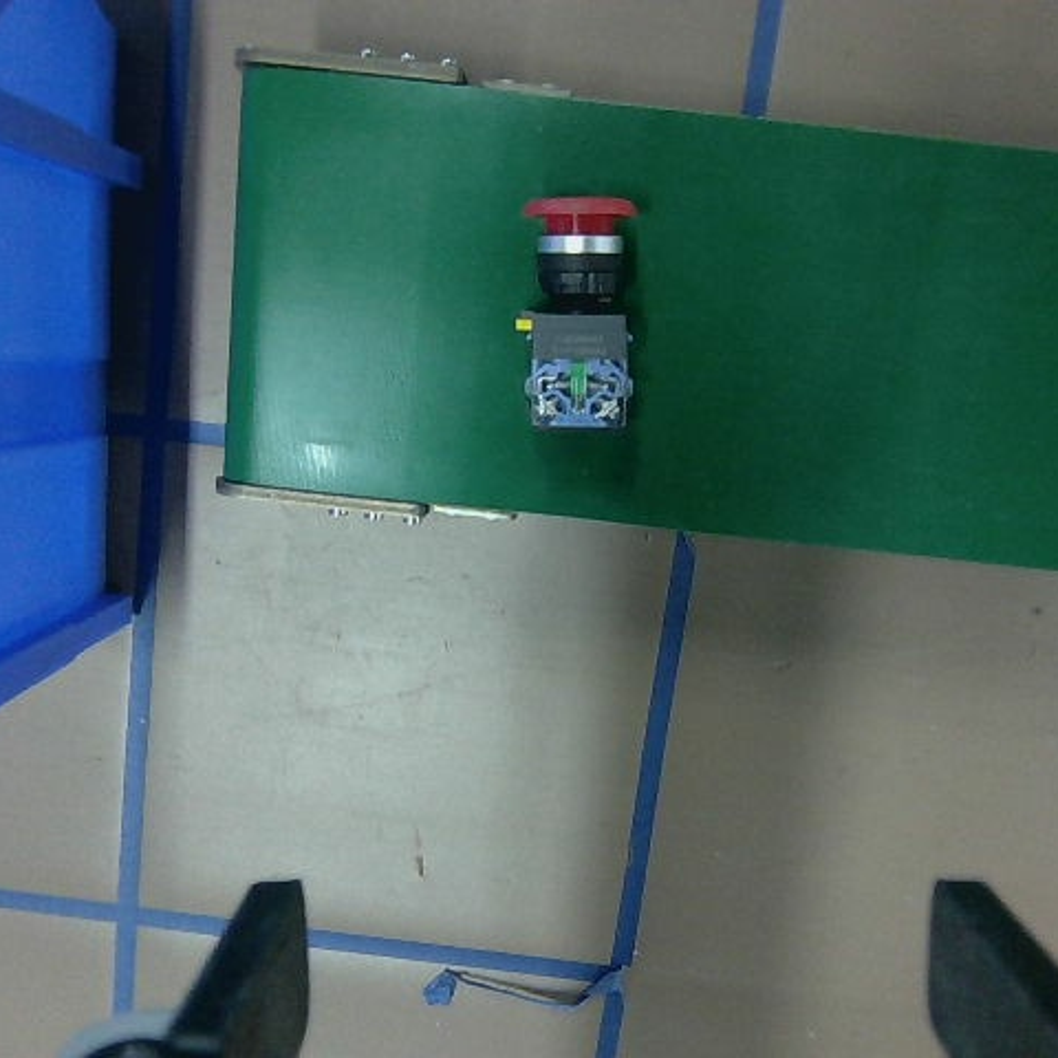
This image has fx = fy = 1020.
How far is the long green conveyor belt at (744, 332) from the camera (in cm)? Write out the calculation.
True size: about 14.7 cm
Endpoints: (724, 531), (767, 121)
Size in pixels = sqrt((767 - 724)^2 + (531 - 121)^2) = 412 px
Distance = focal length * true size / size in pixels = 1020 * 14.7 / 412 = 36.4 cm
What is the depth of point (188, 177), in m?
0.433
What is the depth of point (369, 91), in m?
0.360
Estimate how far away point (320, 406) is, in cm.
38.1
